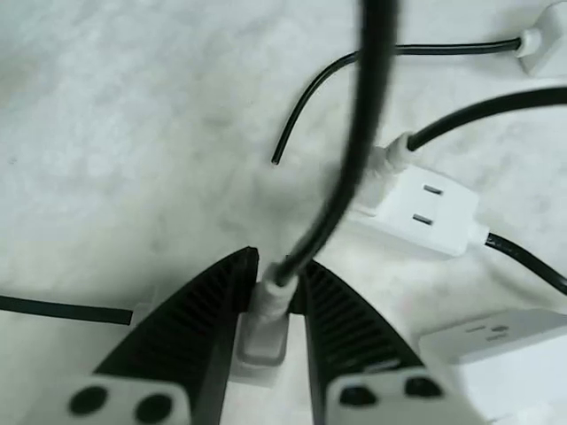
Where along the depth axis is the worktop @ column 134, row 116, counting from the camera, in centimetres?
It's 17.0 centimetres away.
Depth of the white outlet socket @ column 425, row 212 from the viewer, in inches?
Roughly 5.5 inches from the viewpoint.
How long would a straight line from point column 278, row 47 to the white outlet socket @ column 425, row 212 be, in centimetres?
roughly 9.9 centimetres
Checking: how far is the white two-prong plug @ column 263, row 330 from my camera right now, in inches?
Around 4.7 inches.
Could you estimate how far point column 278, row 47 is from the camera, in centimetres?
It's roughly 18.0 centimetres from the lens.
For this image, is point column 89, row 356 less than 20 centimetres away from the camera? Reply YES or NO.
YES
